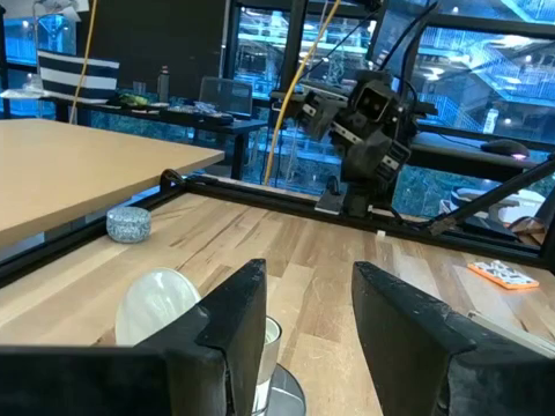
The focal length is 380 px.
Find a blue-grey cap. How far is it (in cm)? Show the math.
Position in the image: (130, 225)
Edges: (105, 224), (150, 224)
Size in the image = 150 − 105 = 45 px
True size ≈ 6.2 cm
Depth = focal length × true size ÷ size in the image = 380 × 6.2 ÷ 45 = 52.4 cm
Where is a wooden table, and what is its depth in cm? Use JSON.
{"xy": [378, 250], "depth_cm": 65.4}
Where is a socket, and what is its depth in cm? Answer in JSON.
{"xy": [287, 391], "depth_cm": 31.4}
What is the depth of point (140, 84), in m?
2.812
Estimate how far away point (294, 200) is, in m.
0.823
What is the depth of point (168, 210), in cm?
70.3
